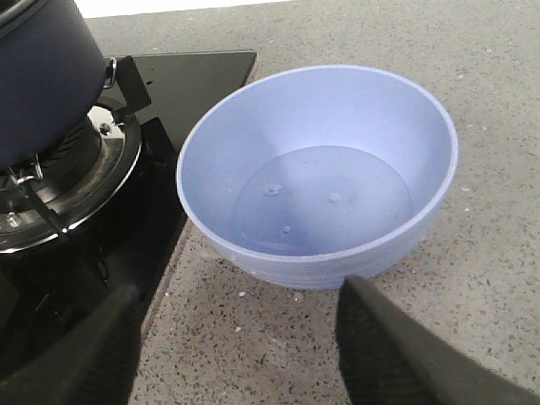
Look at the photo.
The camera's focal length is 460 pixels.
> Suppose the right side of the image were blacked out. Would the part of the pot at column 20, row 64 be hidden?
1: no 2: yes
1
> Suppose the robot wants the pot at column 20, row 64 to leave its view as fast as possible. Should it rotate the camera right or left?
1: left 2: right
2
